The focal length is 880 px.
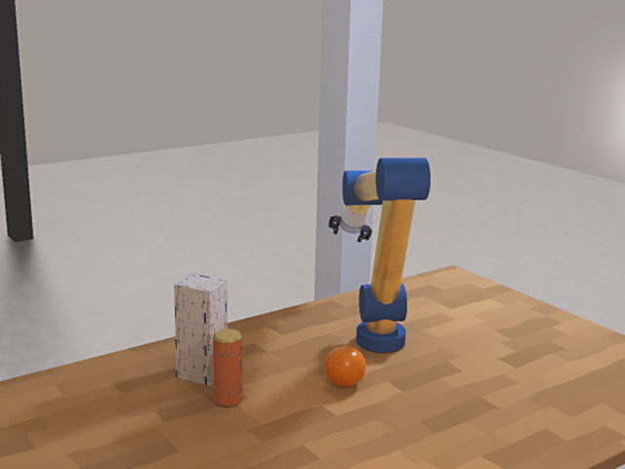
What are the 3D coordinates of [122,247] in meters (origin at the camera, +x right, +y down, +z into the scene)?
(-0.956, 0.066, 4.429)

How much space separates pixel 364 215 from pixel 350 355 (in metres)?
0.52

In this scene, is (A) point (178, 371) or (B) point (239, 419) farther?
(A) point (178, 371)

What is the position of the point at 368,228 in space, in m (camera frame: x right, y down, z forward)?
(0.139, -0.016, 2.174)

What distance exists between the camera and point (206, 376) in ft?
5.45

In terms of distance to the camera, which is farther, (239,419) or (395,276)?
(395,276)

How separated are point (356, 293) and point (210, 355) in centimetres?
57.3

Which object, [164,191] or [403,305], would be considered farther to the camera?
[164,191]

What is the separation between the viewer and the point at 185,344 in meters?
1.66

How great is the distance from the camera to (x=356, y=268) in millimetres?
3526

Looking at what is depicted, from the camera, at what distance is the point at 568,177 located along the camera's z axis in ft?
19.81

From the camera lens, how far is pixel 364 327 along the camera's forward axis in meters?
1.85

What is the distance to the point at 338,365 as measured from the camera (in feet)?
5.38

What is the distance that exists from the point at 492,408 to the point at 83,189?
426.9 cm

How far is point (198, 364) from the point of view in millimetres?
1661

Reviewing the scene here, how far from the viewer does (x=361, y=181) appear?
1.89m

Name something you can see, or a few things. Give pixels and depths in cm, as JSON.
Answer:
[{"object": "box", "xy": [198, 324], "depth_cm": 163.5}]

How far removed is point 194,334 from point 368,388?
1.129ft
